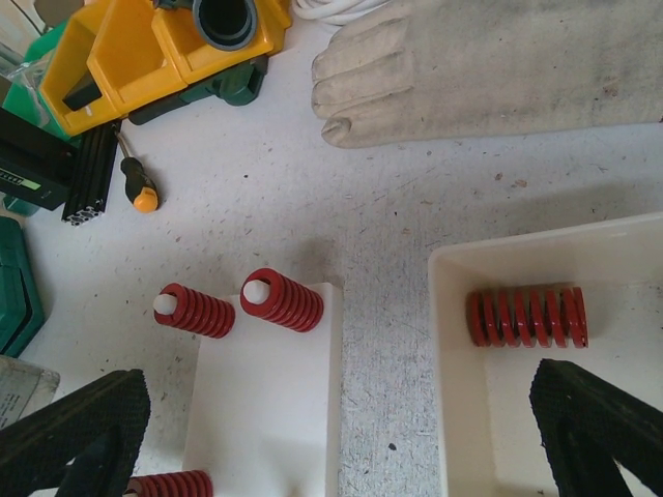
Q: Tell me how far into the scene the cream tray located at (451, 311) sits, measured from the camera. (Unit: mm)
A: Roughly 190 mm.
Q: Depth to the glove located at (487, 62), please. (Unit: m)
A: Roughly 0.27 m.
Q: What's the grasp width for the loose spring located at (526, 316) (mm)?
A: Roughly 29 mm.
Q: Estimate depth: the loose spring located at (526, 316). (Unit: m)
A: Roughly 0.20 m.
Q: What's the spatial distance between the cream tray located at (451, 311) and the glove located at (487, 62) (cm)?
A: Roughly 18 cm.
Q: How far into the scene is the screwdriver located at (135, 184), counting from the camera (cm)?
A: Roughly 43 cm.
